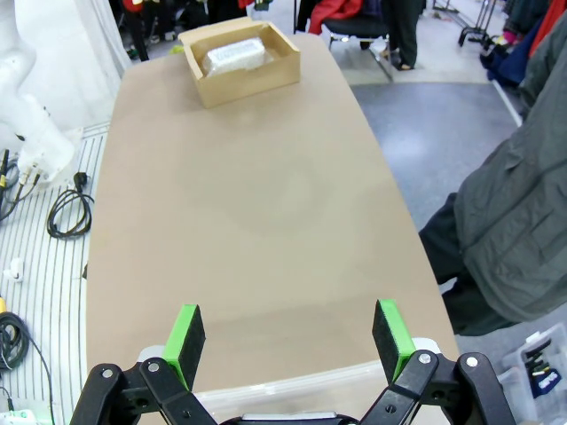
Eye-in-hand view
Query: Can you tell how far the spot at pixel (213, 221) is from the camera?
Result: ~558 millimeters.
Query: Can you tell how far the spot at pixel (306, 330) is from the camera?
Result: ~456 millimeters.
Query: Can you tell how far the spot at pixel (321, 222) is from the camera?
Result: ~550 millimeters.
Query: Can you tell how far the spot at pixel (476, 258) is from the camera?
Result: ~603 millimeters.
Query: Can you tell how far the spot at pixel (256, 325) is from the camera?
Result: ~462 millimeters.
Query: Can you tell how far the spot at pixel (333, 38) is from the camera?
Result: ~2042 millimeters.
